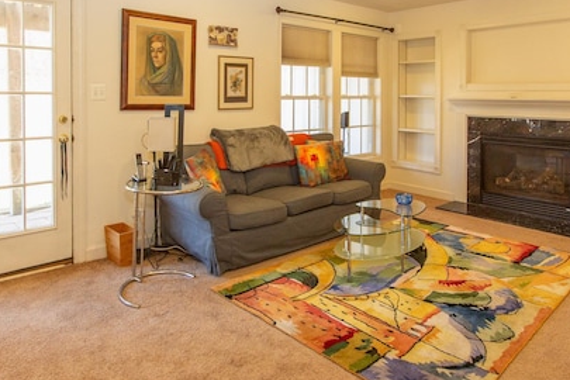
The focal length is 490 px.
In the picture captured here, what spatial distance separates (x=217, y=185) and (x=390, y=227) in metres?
1.41

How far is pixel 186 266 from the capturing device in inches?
149

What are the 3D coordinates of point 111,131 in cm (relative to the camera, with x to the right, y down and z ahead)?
(-138, -47, 390)

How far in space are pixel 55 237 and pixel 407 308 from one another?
2615 millimetres

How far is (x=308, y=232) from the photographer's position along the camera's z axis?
4.14 metres

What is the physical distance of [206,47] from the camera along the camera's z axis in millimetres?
4423

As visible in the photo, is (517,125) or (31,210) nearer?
(31,210)

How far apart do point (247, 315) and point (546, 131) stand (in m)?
3.77

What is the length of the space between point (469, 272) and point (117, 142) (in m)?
2.88

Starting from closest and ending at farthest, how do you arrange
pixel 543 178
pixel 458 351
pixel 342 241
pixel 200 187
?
pixel 458 351 < pixel 200 187 < pixel 342 241 < pixel 543 178

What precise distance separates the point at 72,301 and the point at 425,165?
4.59 meters

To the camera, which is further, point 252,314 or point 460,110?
point 460,110

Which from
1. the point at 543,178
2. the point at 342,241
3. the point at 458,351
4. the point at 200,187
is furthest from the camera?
the point at 543,178

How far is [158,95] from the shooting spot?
412 centimetres

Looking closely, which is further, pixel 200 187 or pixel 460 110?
pixel 460 110

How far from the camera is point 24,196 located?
3.56m

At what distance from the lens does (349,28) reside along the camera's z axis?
581 cm

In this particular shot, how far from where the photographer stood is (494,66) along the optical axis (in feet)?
18.2

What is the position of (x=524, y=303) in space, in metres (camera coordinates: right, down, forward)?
(1.48, 0.70, 3.07)

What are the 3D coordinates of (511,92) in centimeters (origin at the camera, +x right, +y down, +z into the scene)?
(246, -106, 531)

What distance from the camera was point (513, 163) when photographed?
213 inches

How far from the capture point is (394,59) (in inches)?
253

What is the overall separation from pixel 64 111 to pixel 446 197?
14.6ft
